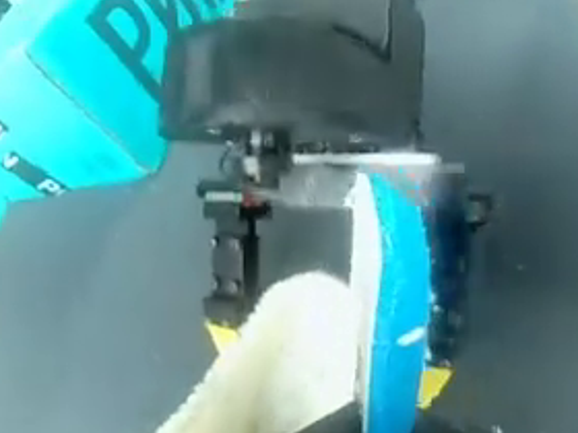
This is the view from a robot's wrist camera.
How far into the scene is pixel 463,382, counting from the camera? 17.5 centimeters
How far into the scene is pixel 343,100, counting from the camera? 12.3 centimeters
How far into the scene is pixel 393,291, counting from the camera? 9.2 centimeters
